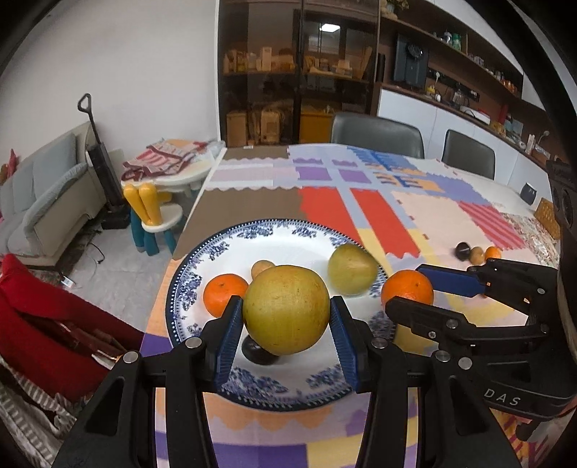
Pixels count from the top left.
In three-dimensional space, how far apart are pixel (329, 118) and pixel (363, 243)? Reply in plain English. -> The estimated distance from pixel (363, 243) to pixel (329, 118) is 41.4in.
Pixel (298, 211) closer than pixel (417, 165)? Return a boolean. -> True
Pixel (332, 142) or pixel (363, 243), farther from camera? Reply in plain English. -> Of pixel (332, 142) and pixel (363, 243), the one with the larger depth is pixel (332, 142).
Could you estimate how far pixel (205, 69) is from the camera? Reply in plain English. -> The z-distance from the camera to pixel (205, 69) is 39.9in.
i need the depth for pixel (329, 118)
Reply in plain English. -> The distance from the camera to pixel (329, 118) is 41.5in.
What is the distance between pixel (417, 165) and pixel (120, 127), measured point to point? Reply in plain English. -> Pixel (120, 127) lies at a distance from pixel (417, 165) of about 73.1in.
